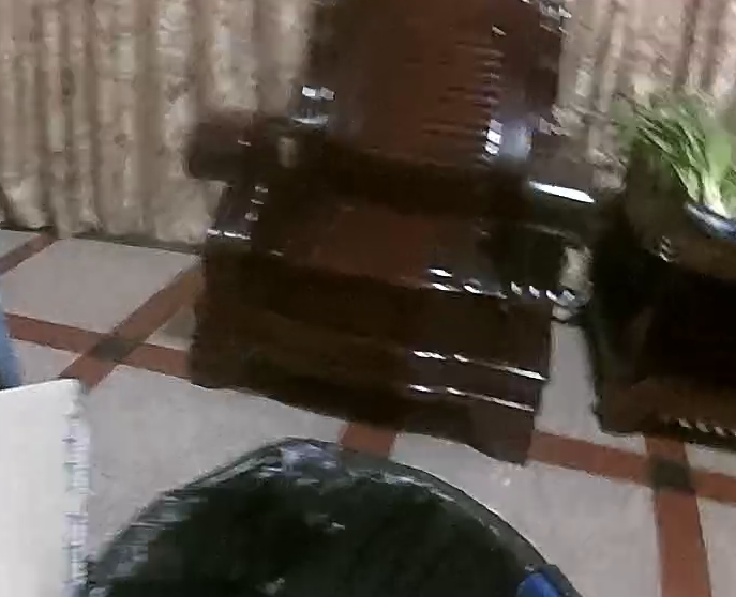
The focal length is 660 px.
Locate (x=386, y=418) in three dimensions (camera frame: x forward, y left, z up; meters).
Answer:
(1.486, -0.044, -0.272)

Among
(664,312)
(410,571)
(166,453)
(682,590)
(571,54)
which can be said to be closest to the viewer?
(410,571)

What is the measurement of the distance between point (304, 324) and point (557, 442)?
0.649m

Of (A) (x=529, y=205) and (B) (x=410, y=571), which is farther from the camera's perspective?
(A) (x=529, y=205)

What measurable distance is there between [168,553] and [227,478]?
0.075 m

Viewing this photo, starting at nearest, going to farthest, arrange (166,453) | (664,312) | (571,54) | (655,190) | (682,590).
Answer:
(682,590) < (166,453) < (664,312) < (655,190) < (571,54)

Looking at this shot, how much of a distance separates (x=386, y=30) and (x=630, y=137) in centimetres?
73.2

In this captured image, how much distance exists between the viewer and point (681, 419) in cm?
151.7

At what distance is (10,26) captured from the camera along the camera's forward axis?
2.134 meters

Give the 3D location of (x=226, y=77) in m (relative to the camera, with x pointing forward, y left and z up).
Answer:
(2.127, 0.454, 0.764)

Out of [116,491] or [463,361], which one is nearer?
[116,491]

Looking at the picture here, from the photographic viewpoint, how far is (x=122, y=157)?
7.486 feet

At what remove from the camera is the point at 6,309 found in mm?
1830

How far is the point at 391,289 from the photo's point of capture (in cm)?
133.7

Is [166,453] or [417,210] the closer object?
[166,453]

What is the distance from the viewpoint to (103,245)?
232.8cm

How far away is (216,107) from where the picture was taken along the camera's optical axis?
2173 millimetres

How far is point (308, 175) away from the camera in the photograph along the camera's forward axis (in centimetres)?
178.4

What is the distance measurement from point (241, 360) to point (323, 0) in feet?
3.433

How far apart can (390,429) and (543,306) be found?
44.7 centimetres

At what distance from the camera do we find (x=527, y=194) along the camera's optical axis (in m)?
1.193

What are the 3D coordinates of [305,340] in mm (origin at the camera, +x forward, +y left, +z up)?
(1412, 133, -91)

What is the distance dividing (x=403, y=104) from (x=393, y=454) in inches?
38.38
